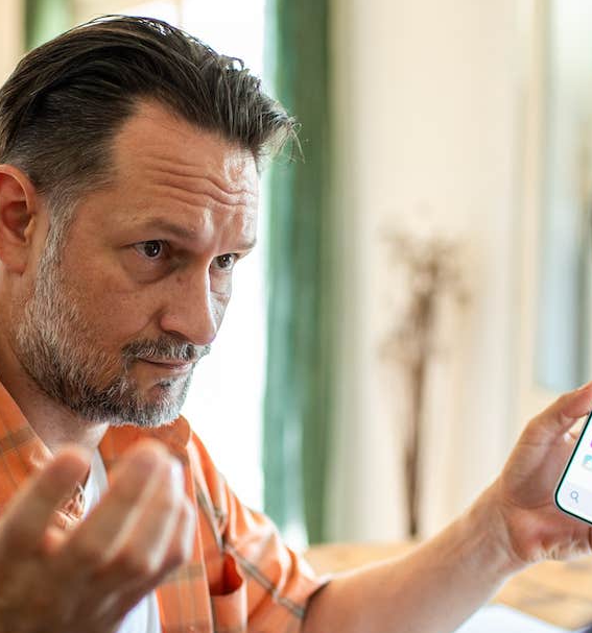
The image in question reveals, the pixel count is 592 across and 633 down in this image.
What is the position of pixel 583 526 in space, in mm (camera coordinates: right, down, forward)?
(326, 238, 1179)

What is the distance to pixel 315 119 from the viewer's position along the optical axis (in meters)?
3.71

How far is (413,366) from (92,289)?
229 cm

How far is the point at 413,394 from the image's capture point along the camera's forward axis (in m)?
3.38

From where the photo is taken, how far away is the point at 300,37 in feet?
12.3

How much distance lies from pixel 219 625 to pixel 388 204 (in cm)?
260

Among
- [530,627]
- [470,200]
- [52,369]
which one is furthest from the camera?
[470,200]

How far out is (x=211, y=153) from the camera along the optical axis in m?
1.17

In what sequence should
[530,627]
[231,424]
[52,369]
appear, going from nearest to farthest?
[52,369], [530,627], [231,424]

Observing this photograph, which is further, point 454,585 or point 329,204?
point 329,204

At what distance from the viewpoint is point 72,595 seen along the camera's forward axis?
2.08ft

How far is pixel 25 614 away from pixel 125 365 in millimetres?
529

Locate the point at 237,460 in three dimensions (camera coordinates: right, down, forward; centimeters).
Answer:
(-27, 67, 488)

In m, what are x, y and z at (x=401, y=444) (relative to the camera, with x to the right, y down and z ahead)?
(0.36, 0.44, 3.54)

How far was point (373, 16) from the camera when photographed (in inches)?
146

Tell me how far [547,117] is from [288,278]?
1161mm

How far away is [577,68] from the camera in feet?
9.75

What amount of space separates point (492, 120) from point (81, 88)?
2.33 meters

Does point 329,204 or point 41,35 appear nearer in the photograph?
point 329,204

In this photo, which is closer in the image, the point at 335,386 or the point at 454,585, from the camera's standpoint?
the point at 454,585

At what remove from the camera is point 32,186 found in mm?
1170

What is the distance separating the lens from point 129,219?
3.72ft

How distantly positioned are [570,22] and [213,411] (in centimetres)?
260
